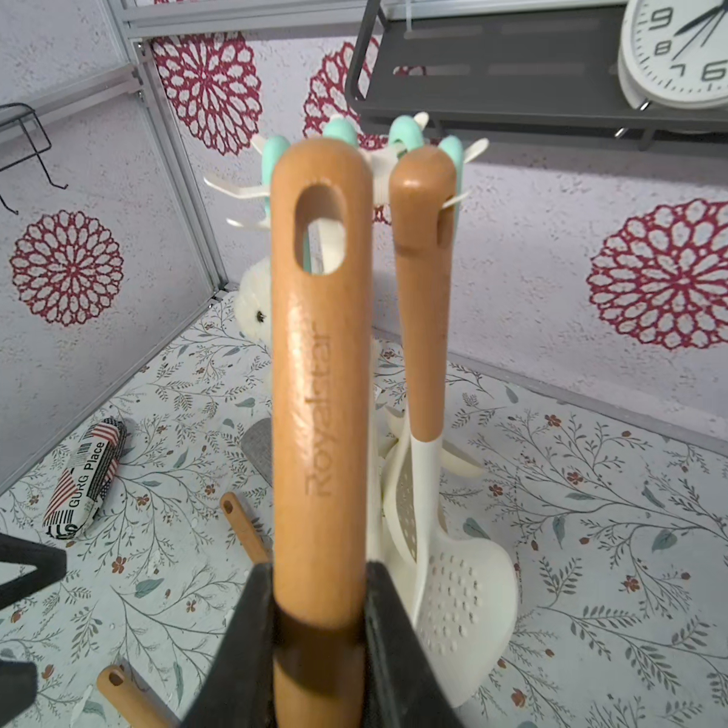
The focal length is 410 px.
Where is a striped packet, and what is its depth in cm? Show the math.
Pixel: (87, 478)
Edges: (64, 468), (108, 490)
Span in the image = √((108 - 64)² + (490 - 468)²) = 49 px
True span ≈ 6.4 cm
Depth = focal length × true span / span in the image = 410 × 6.4 / 49 = 53.6 cm
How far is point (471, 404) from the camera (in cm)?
56.3
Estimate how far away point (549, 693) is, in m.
0.351
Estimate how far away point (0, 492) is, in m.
0.629
